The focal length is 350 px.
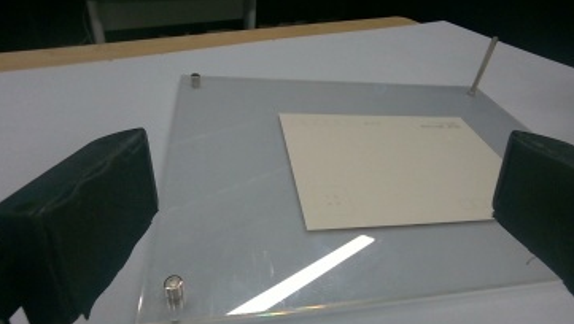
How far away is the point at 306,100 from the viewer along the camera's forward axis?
33.1 cm

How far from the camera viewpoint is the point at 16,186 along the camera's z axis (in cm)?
20.6

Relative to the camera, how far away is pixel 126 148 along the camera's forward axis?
2.90 inches

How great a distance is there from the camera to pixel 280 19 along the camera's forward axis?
2498 millimetres

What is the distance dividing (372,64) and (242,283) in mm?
344

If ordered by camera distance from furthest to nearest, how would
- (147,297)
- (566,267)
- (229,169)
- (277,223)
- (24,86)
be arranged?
(24,86)
(229,169)
(277,223)
(147,297)
(566,267)

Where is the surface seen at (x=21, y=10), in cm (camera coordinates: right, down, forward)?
(-105.7, -60.7, 140.5)

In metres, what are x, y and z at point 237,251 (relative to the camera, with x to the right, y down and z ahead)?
(-0.026, 0.048, 0.186)

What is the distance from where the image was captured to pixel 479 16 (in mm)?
916

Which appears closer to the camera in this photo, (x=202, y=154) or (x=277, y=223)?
(x=277, y=223)

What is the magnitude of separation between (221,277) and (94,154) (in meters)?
0.119

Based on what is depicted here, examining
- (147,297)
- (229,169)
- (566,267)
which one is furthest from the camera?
(229,169)

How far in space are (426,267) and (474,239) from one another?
0.148ft

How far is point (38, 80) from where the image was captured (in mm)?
308

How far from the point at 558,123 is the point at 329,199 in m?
0.306

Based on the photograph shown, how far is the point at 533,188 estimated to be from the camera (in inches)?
2.79

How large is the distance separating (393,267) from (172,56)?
319mm

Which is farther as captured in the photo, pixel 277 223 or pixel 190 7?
pixel 190 7

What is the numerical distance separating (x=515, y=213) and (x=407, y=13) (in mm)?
1307

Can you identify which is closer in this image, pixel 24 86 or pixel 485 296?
pixel 485 296

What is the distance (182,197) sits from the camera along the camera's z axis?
213 millimetres

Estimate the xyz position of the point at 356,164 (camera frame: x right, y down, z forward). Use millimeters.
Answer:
(53, 2, 259)

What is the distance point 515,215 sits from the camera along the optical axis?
0.076 metres
